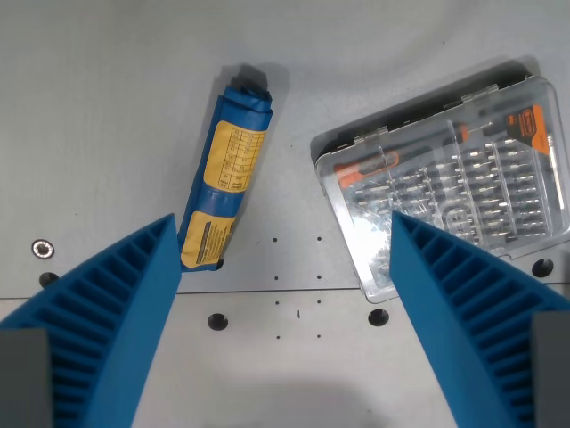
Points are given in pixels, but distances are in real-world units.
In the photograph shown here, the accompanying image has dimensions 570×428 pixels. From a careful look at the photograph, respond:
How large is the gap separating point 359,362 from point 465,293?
0.398 metres

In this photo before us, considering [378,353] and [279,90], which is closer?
[279,90]

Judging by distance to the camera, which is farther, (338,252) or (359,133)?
(338,252)

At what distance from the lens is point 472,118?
38.2cm

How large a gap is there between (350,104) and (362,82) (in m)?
0.017

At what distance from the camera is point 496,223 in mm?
415

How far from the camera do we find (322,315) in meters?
0.472

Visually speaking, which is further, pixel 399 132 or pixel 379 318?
pixel 379 318

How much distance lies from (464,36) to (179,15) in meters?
0.194

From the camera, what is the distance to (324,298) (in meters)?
0.465

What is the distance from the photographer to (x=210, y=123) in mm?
381

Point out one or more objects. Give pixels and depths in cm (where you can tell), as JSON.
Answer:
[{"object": "blue bag", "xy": [224, 169], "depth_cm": 37.9}, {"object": "grey table", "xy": [107, 107], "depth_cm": 39.0}, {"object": "clear plastic case", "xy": [454, 174]}]

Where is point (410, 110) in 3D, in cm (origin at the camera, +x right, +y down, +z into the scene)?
(8.9, -8.0, 39.4)

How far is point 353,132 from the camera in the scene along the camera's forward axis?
0.401m

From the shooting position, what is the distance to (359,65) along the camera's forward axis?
14.95 inches

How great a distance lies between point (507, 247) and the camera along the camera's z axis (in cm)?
42.4

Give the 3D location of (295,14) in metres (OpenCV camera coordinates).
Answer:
(0.005, -0.138, 0.365)

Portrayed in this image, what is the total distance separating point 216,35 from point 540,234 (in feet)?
0.930
